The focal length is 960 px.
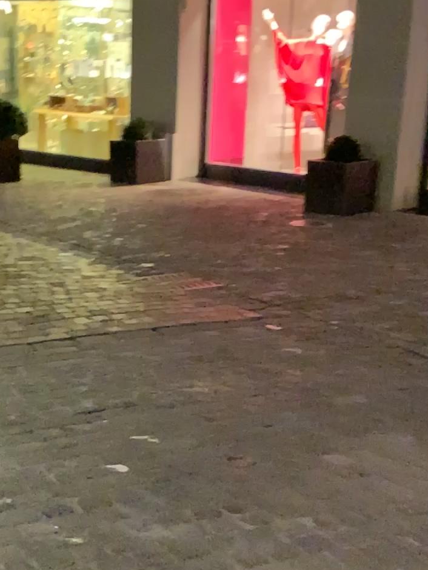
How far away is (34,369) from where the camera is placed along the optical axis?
13.6ft

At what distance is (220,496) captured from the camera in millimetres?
2967

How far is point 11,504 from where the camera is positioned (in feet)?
9.33

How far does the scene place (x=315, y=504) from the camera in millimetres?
2935

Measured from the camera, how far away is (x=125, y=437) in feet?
11.2

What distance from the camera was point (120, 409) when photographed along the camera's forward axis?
146 inches
